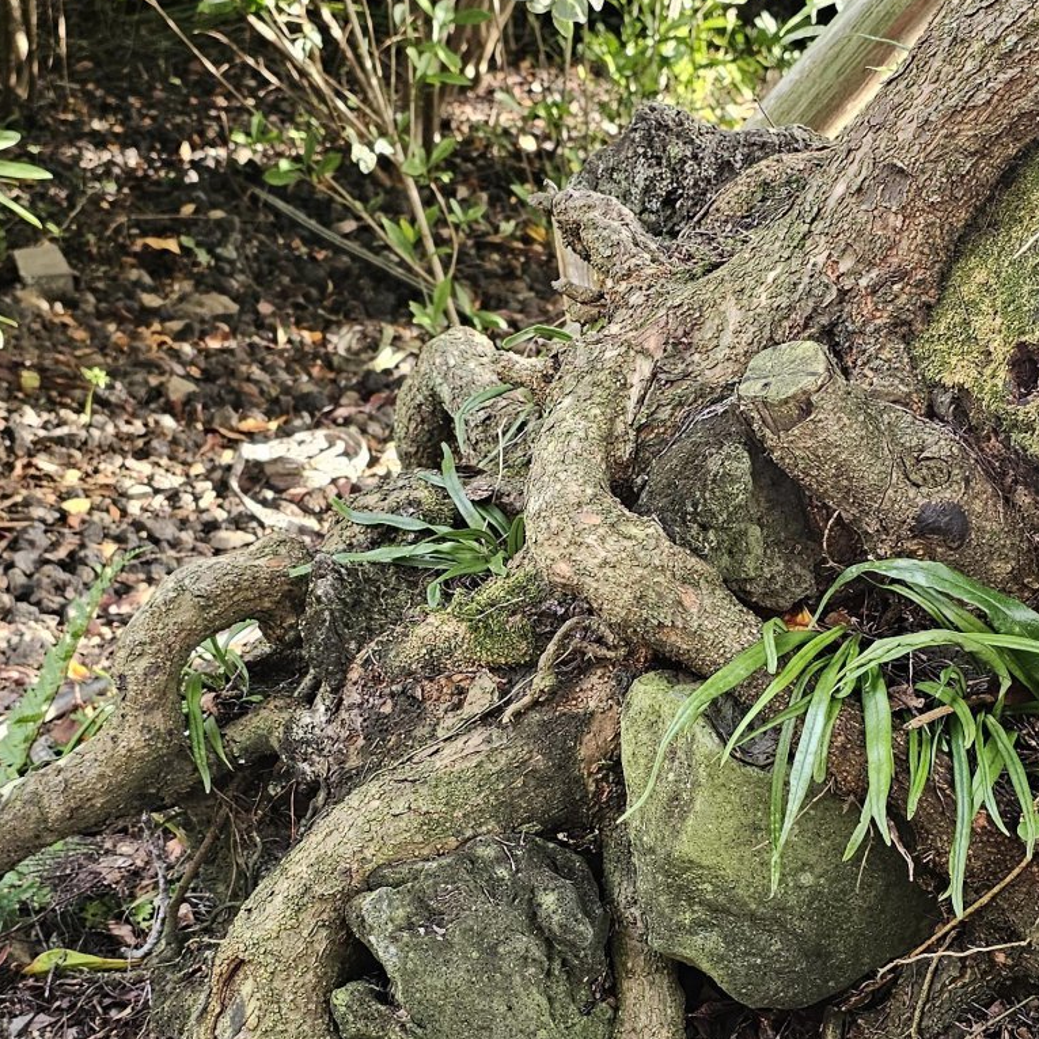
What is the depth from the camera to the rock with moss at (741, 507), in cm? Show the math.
Opposite edges: (668, 445), (816, 592)
True size across the view ≈ 31.8 cm
Apparent size = √((816 - 668)² + (592 - 445)²) = 209 px
Focal length ≈ 1680 px
Distance from the camera = focal length · true size / apparent size = 1680 · 31.8 / 209 = 255.6 cm
